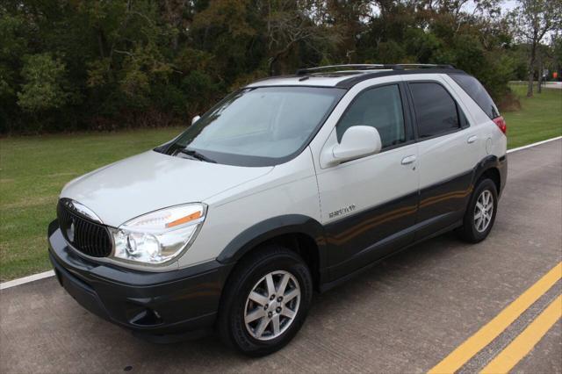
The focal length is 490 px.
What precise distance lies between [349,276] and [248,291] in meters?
1.02

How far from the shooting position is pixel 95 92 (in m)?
21.5

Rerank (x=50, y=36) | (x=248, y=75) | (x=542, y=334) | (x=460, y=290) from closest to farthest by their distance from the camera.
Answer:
(x=542, y=334) → (x=460, y=290) → (x=50, y=36) → (x=248, y=75)

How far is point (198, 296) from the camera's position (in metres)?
2.86

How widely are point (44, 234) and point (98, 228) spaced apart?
3334 mm

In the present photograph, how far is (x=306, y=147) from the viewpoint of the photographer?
3.46 metres

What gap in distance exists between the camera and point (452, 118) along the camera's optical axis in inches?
189

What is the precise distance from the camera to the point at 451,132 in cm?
470

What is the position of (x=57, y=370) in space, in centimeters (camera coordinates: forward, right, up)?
(322, -148, -121)

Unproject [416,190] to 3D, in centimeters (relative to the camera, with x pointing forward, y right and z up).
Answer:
(422, 118, -3)

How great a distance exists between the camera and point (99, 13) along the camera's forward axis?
19.3 metres

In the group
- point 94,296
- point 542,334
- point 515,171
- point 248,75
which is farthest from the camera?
point 248,75

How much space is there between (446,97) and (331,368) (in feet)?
9.67

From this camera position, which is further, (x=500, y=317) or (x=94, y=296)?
(x=500, y=317)

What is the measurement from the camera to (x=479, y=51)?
2838cm

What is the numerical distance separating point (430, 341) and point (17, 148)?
16010 mm

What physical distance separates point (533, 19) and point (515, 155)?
122ft

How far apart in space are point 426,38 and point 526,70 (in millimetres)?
32280

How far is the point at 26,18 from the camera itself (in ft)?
68.2

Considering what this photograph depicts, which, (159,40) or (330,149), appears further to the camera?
(159,40)

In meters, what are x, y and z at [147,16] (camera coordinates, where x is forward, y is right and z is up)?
(21.17, -5.82, 7.42)

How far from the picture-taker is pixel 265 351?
329cm

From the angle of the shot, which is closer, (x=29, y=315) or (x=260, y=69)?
(x=29, y=315)
